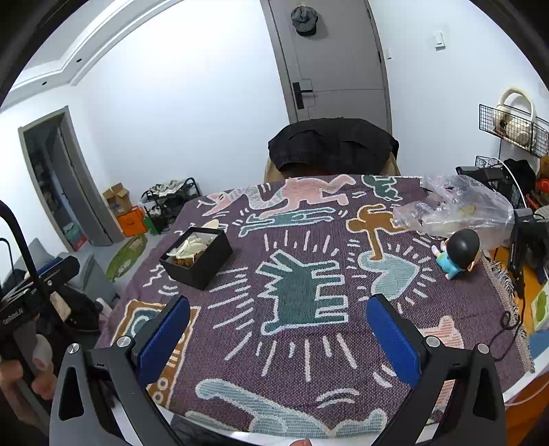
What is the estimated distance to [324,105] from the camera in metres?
1.431

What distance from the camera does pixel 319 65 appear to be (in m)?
1.223

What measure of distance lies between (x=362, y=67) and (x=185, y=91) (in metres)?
1.492

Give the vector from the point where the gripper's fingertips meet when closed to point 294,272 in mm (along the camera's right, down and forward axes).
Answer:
(27, 27, 234)

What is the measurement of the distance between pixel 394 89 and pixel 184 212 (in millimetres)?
1687

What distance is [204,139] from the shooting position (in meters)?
1.683

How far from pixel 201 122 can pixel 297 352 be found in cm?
189.9

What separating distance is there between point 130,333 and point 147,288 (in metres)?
0.122

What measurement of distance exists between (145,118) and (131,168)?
0.620 meters

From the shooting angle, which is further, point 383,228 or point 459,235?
point 383,228

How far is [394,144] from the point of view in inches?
26.76

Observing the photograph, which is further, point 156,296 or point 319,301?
point 156,296

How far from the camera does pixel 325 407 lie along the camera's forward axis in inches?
7.01

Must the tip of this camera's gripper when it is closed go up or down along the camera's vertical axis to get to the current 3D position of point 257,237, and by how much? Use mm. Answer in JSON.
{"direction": "up", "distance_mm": 33}

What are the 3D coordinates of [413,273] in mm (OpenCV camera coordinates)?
(227, 63, 296)

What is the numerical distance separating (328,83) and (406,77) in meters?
0.632

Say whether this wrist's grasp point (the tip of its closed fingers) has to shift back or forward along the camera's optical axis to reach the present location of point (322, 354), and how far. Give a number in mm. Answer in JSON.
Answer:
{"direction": "forward", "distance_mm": 108}

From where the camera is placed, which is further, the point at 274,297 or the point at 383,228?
the point at 383,228

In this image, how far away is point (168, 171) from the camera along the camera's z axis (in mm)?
1881

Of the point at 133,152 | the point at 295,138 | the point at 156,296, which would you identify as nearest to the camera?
the point at 156,296

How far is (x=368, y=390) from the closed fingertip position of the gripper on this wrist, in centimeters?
18.6

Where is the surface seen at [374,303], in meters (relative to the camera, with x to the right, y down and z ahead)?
(0.051, 0.035, 0.099)

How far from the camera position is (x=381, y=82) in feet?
4.036

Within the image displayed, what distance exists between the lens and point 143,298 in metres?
0.370

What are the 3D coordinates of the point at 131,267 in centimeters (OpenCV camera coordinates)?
(-148.8, 32.0, 175.7)

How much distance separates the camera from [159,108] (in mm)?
1483

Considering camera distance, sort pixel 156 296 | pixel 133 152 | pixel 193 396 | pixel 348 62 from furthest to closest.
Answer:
1. pixel 133 152
2. pixel 348 62
3. pixel 156 296
4. pixel 193 396
